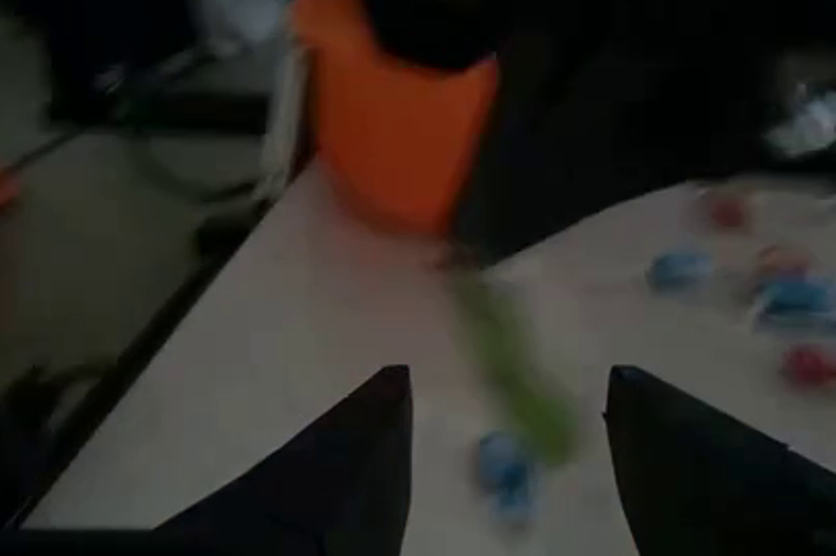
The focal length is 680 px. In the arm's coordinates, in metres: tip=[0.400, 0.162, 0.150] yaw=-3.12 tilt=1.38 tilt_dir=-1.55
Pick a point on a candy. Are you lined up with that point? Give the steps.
Candy: pixel (513, 367)
Where the gripper would land if lowered vertically: below the picture
Gap right in the picture: about 0.019 m
Gap up in the picture: about 0.195 m
Picture right, in the arm's axes = (cos(yaw), sin(yaw)) = (cos(-3.12), sin(-3.12)) = (-1.000, -0.022)
Picture up, in the arm's axes = (-sin(yaw), cos(yaw)) = (0.022, -1.000)
Move = gap right * picture right + gap up * picture up = 0.019 * (-1.000, -0.022) + 0.195 * (0.022, -1.000) = (-0.015, -0.195) m
Goal = tip + move = (0.400, 0.162) + (-0.015, -0.195) = (0.385, -0.033) m
Distance to move = sqrt((-0.015)^2 + (-0.195)^2) = 0.196 m
Lined up (within 0.02 m)? 0.196 >= 0.02, so no
